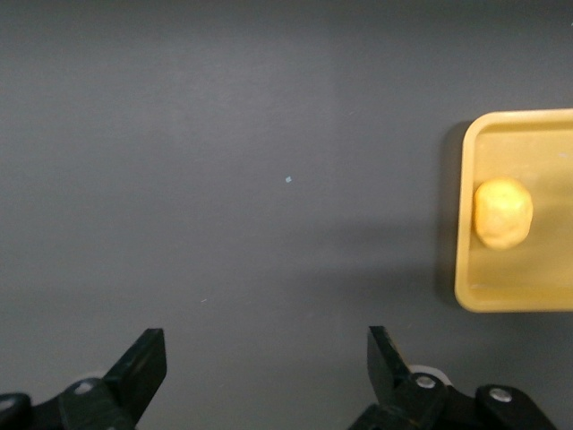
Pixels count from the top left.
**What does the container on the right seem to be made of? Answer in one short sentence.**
It seems to be made of plastic.

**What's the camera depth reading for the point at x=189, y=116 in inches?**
18.4 inches

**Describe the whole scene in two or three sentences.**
A plain grey surface fills most of the view, with a few tiny pale specks on it. At the right, partly cut off by the edge, is a yellow tray with rounded corners holding one rounded yellow item that looks like a potato. Two black gripper fingers with visible screws reach in from the bottom.

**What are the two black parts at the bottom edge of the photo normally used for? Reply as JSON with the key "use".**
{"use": "gripping and holding objects"}

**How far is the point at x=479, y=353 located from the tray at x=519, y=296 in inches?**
4.2 inches

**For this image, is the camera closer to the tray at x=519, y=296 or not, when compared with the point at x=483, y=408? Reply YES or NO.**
NO

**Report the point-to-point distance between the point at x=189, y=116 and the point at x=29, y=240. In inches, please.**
12.0 inches

